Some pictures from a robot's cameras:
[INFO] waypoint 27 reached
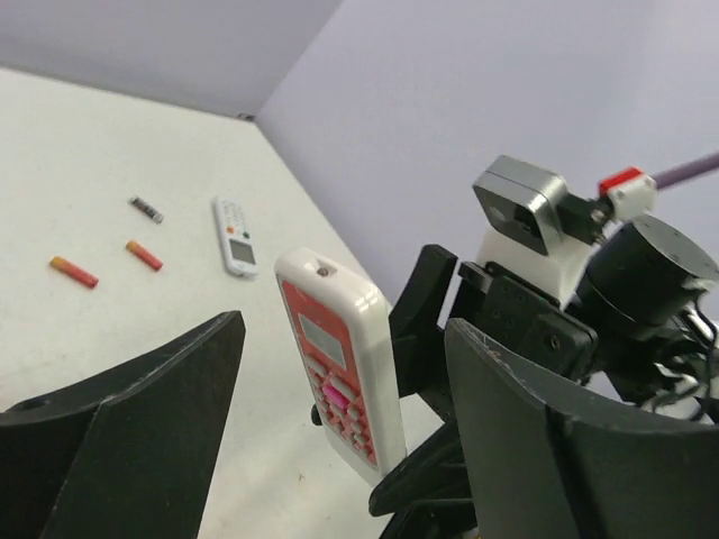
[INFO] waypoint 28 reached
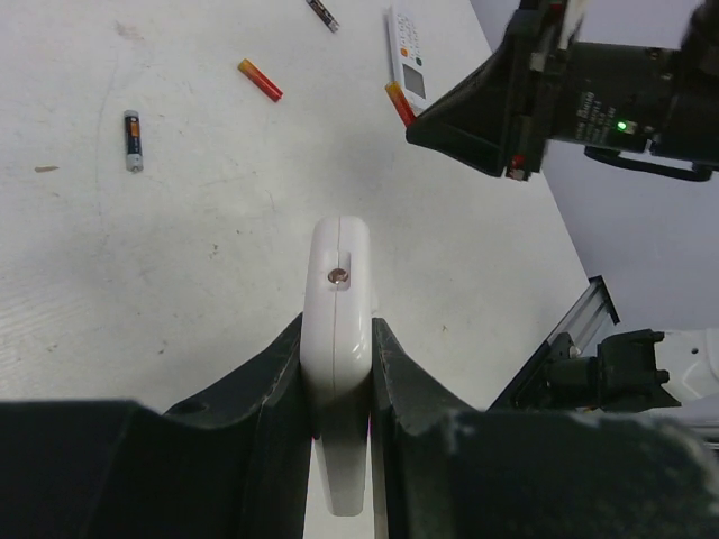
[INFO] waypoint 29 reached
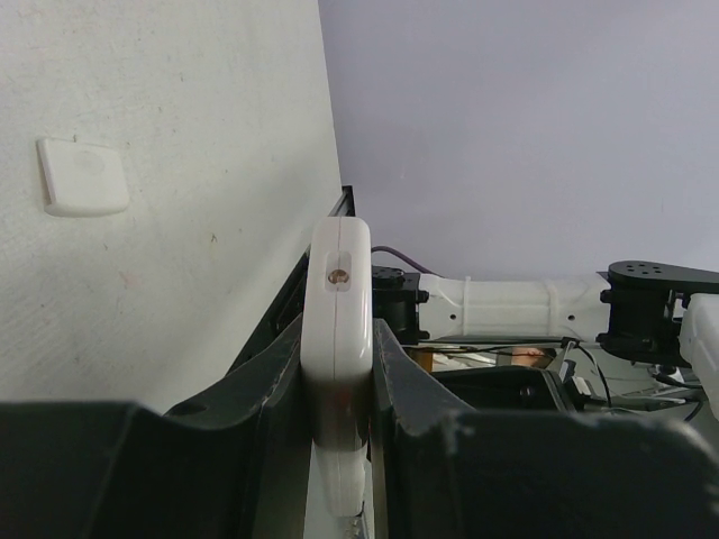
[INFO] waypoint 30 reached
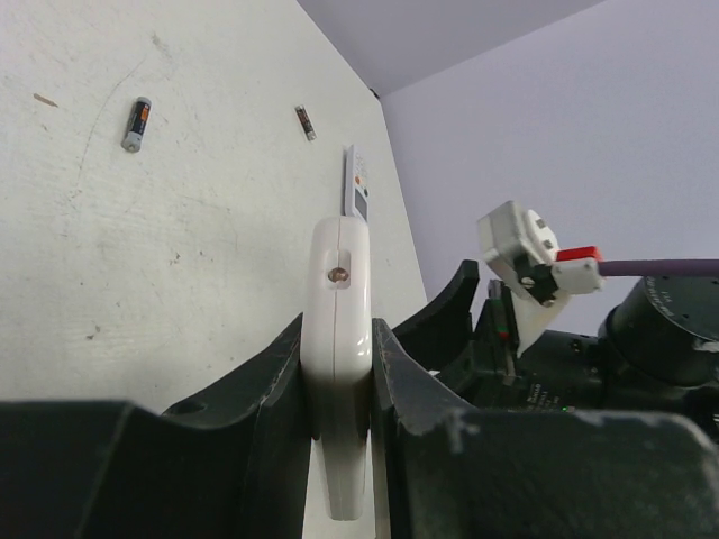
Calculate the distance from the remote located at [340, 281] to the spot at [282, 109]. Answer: Best guess: 17.5in.
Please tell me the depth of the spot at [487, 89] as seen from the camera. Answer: Close to 35.1in.
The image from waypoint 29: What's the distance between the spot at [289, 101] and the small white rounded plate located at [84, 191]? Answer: My estimate is 13.2in.
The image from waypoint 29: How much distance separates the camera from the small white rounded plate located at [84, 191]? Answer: The small white rounded plate located at [84, 191] sits about 8.6in away.
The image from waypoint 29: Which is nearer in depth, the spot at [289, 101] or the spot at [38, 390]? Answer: The spot at [38, 390], I think.
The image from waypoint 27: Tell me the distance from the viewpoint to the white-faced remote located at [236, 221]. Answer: 24.7in.
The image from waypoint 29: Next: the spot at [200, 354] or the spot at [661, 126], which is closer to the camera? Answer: The spot at [200, 354], it seems.
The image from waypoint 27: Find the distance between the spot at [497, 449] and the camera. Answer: Depth: 3.8in.
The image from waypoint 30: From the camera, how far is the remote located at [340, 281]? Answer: Estimated at 4.4in.
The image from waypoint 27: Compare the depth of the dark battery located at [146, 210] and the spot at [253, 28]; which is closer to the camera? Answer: The dark battery located at [146, 210] is nearer the lens.
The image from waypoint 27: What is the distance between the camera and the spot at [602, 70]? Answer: It's roughly 26.1in from the lens.
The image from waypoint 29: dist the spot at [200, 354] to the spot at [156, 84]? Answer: ~7.4in
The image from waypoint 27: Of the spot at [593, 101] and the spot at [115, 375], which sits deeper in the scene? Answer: the spot at [593, 101]
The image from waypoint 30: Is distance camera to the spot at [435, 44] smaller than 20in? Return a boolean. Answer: false
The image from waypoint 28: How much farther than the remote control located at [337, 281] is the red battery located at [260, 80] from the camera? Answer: That's about 10.9in.
